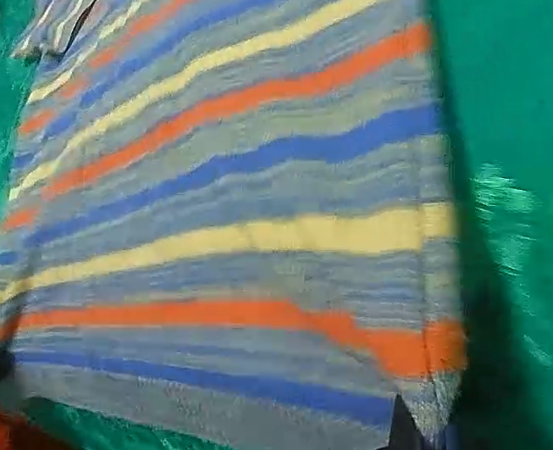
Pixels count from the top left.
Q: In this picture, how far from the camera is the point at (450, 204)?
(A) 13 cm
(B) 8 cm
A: A
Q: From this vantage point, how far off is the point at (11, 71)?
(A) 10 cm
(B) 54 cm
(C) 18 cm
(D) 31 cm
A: B
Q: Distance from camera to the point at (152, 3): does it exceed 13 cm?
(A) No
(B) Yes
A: B
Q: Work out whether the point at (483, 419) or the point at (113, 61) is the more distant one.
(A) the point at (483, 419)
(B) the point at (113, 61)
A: B
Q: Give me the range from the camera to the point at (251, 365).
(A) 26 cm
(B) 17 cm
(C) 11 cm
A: B
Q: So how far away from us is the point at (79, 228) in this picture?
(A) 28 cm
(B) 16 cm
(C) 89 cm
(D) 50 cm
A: A
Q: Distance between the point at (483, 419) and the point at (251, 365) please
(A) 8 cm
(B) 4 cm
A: A
